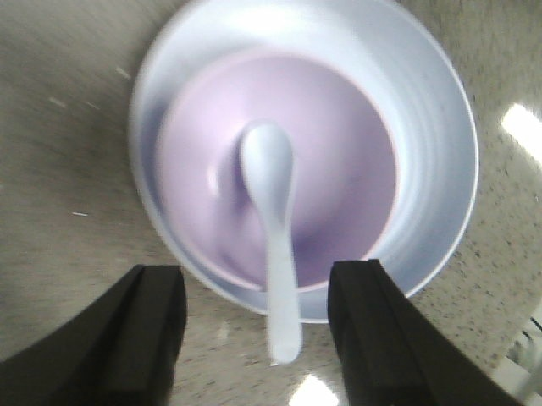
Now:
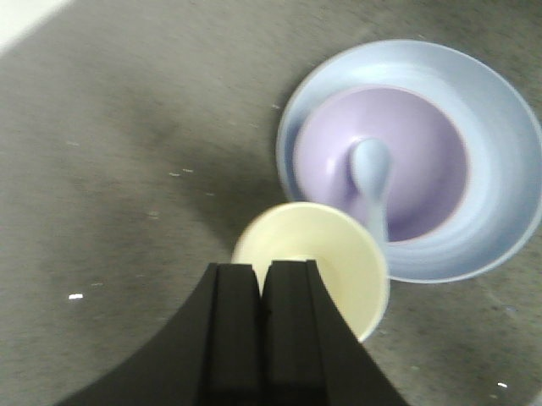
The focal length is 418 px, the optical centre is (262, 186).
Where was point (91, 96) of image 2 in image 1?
out of view
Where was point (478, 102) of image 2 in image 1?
[398, 71]
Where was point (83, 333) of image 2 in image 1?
out of view
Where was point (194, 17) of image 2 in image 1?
out of view
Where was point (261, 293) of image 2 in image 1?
on the gripper
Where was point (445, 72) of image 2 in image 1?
[358, 27]
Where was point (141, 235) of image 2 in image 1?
out of view
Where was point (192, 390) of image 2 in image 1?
on the gripper
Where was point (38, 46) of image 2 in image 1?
out of view
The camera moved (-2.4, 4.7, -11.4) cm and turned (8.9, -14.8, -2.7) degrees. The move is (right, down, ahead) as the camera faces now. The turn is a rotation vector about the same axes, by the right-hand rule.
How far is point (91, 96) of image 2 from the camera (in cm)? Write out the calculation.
Same point in image 1: out of view, so can't triangulate
Depth ≈ 45.7 cm
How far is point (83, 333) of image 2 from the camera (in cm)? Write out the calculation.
Same point in image 1: out of view, so can't triangulate
Depth ≈ 37.8 cm
